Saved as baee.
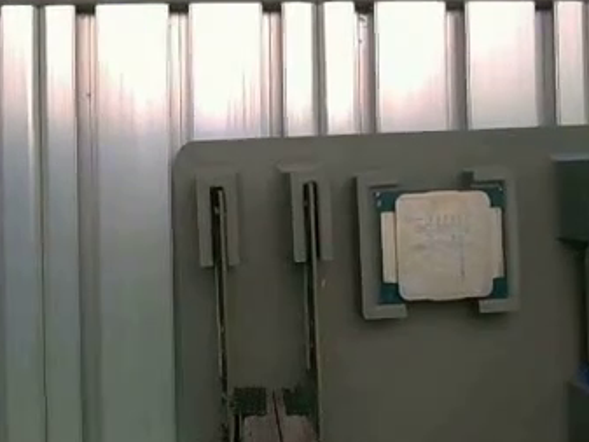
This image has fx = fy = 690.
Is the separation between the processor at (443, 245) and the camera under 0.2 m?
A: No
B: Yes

A: No

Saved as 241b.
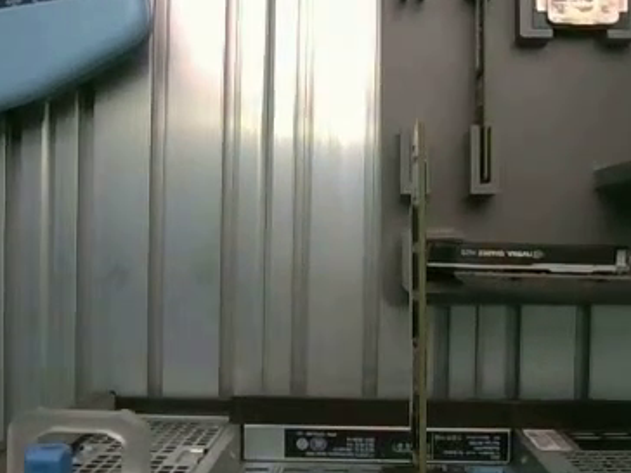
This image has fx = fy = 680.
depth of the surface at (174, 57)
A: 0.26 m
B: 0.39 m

B: 0.39 m

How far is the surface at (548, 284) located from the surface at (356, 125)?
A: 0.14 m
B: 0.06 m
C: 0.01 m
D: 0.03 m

A: 0.14 m

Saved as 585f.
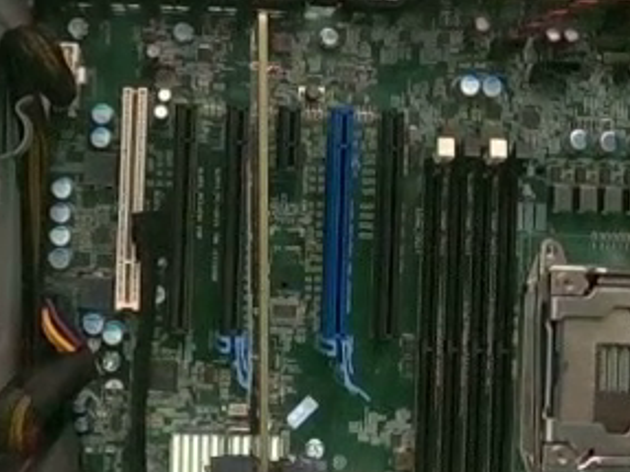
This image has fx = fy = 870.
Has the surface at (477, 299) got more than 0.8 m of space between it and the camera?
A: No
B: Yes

A: No

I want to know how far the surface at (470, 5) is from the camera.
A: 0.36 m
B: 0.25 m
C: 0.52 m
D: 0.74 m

A: 0.36 m

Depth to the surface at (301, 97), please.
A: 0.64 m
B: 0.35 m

B: 0.35 m

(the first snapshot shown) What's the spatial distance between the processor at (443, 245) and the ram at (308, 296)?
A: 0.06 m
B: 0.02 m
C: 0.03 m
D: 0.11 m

A: 0.06 m

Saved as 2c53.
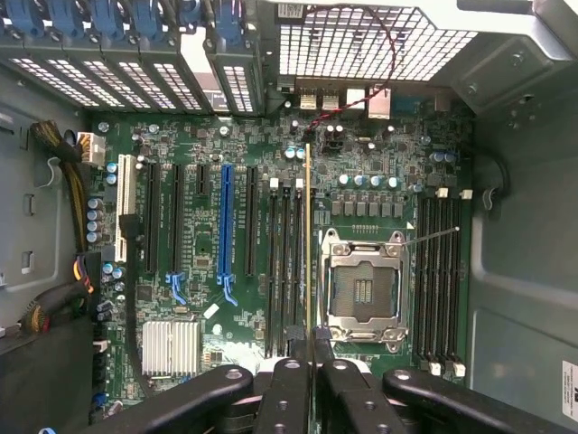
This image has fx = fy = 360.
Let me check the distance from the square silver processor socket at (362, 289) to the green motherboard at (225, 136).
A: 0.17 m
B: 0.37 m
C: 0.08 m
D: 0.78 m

A: 0.17 m

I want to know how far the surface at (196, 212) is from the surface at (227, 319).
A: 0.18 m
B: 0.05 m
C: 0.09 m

C: 0.09 m

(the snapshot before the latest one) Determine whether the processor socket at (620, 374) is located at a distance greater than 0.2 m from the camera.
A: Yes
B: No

A: Yes

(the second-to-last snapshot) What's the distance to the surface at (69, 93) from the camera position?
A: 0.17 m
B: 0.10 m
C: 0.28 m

C: 0.28 m

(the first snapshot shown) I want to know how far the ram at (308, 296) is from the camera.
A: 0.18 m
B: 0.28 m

B: 0.28 m

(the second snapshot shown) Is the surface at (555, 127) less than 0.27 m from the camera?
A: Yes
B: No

B: No

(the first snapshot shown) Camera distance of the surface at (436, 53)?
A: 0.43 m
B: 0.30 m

B: 0.30 m

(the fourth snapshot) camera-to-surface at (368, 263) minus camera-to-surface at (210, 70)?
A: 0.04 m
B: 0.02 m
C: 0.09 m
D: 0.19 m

C: 0.09 m

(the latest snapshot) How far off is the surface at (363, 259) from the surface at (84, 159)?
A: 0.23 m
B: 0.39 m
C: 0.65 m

A: 0.23 m

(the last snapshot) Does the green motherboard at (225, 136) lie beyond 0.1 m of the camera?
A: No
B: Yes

B: Yes

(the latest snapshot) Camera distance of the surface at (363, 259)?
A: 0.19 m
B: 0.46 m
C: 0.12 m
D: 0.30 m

D: 0.30 m

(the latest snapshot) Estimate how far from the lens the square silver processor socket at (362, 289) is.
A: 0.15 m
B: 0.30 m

B: 0.30 m

